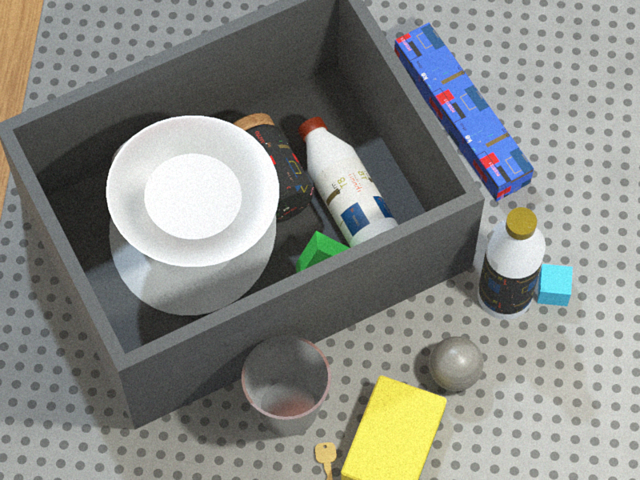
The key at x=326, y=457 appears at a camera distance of 1.87m.
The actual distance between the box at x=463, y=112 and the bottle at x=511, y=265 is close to 0.25m.
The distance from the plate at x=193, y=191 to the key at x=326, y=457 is 0.30m.
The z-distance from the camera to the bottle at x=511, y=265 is 1.82m.
